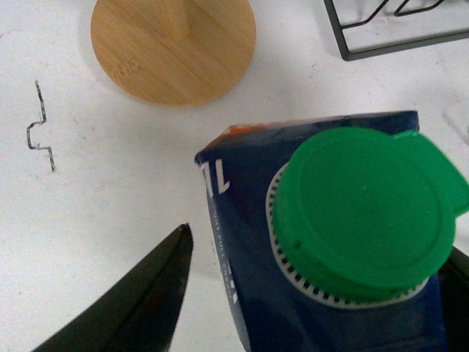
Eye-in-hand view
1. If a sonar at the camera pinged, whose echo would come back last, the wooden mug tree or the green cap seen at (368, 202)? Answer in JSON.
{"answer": "the wooden mug tree"}
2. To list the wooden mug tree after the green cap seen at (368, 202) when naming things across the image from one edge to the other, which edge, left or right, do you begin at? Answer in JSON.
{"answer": "right"}
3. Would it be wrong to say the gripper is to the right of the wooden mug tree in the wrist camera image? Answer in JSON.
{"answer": "no"}
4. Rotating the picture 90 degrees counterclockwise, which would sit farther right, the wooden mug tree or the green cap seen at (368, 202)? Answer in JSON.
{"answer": "the green cap"}
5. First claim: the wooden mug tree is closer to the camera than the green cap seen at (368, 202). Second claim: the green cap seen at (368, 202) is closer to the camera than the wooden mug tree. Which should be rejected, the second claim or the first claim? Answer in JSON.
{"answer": "the first claim"}
